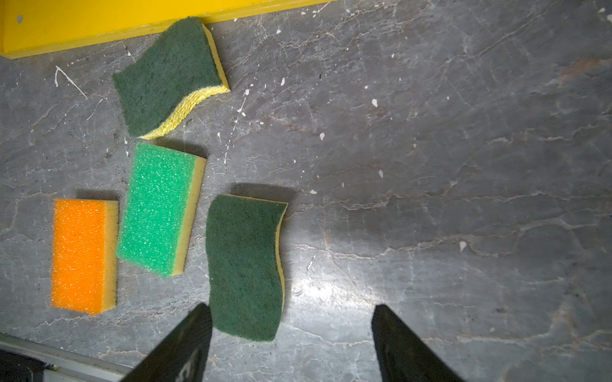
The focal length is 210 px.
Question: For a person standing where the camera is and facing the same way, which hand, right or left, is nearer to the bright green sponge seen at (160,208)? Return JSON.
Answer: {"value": "left"}

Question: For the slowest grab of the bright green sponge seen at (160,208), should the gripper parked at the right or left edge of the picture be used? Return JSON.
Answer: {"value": "right"}

